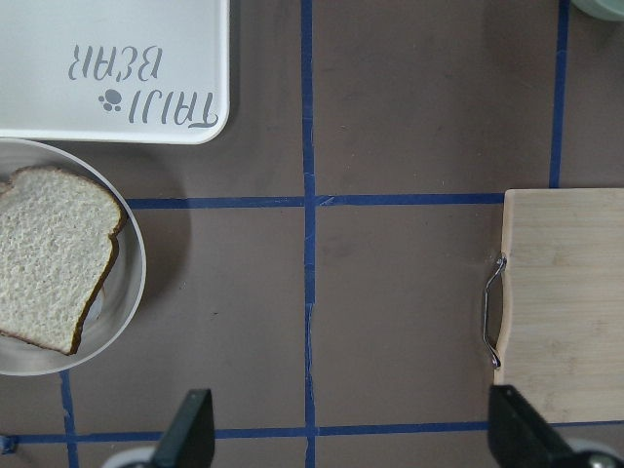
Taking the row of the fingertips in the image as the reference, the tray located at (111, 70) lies above it.
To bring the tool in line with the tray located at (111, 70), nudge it left.
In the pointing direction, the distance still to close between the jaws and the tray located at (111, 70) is 26 centimeters.
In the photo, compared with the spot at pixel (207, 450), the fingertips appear higher.
